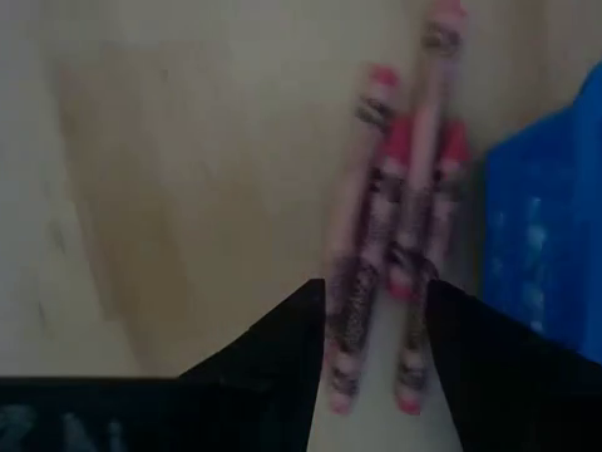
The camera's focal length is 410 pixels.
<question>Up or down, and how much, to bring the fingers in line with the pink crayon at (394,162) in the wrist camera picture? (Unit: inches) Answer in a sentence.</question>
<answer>It's 1.3 inches up.</answer>
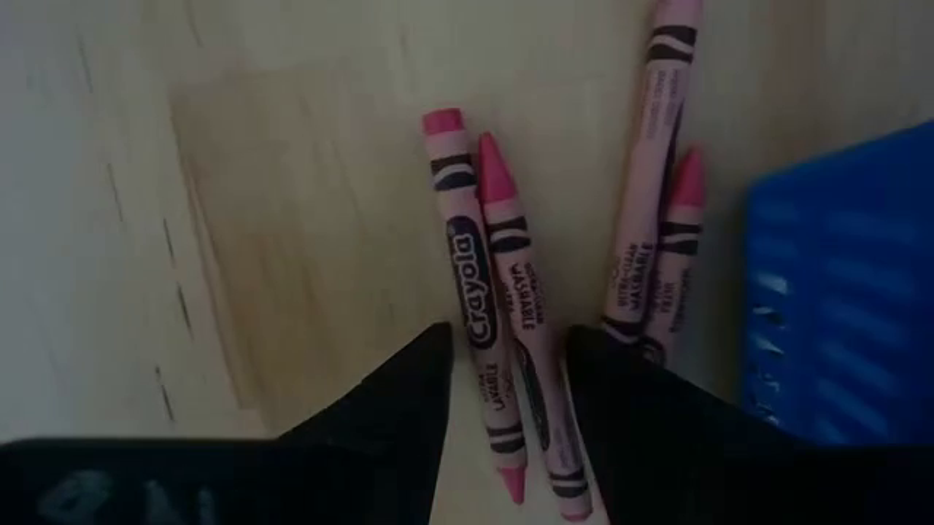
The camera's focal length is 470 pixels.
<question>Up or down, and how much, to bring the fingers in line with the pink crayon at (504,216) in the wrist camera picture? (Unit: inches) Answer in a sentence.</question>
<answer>It's 1.3 inches up.</answer>
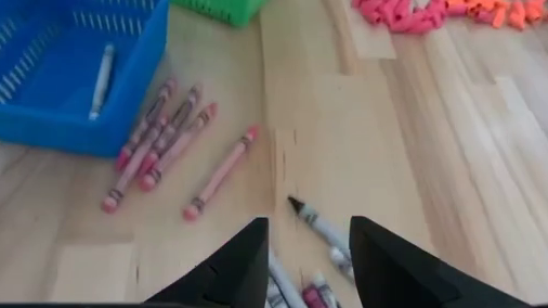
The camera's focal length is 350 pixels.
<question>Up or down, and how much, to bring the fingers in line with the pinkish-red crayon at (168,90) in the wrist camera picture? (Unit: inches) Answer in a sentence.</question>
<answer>It's 0.6 inches up.</answer>
